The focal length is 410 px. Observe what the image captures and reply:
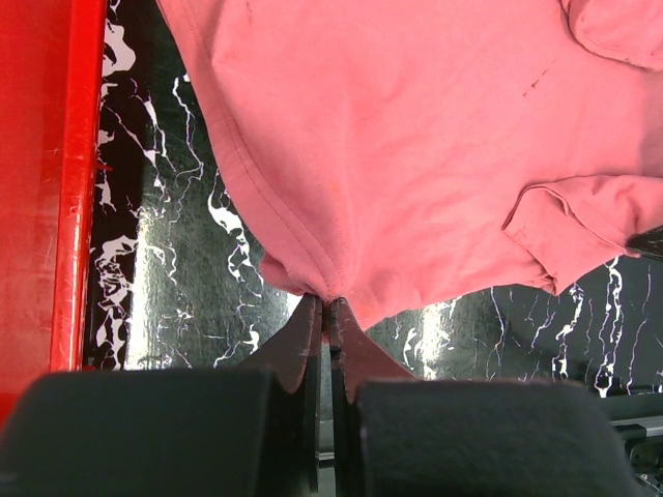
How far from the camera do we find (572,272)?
0.386 meters

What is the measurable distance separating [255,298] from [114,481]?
0.303 metres

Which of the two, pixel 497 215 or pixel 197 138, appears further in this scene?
pixel 497 215

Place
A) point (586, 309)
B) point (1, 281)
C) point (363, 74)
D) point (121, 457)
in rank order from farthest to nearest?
point (586, 309) > point (363, 74) > point (1, 281) > point (121, 457)

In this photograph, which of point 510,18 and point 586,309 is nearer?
point 510,18

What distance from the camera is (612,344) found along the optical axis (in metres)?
0.436

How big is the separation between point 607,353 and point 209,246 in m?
0.429

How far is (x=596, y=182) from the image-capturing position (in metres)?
0.388

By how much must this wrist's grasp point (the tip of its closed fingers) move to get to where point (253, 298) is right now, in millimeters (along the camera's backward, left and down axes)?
(-177, 63, 18)

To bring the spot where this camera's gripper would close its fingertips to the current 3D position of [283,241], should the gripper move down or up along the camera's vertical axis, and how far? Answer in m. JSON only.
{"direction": "up", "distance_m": 0.024}

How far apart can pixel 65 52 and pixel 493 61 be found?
1.097ft

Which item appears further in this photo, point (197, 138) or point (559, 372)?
point (559, 372)

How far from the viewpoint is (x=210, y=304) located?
12.54 inches

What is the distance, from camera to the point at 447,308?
0.375m

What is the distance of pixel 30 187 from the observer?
27.2 centimetres

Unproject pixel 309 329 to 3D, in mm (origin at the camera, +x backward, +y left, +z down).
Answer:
(-105, 6, 20)

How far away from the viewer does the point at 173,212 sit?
0.993ft

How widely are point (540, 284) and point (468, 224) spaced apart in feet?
0.309

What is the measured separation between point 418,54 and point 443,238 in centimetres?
16.2

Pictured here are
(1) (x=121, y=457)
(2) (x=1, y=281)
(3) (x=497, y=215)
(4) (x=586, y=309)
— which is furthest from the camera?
(4) (x=586, y=309)

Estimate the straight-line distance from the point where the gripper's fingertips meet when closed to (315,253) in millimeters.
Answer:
34

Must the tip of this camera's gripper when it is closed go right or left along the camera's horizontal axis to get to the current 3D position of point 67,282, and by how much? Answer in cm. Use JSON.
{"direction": "left", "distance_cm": 14.3}

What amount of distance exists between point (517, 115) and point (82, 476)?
414 mm

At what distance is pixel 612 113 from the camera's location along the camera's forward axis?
1.291 feet

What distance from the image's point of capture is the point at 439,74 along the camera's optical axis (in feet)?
1.131

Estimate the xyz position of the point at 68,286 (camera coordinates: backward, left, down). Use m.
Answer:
(-0.219, 0.145, 0.019)

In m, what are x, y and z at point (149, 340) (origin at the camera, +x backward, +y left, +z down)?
(-0.309, 0.141, 0.068)
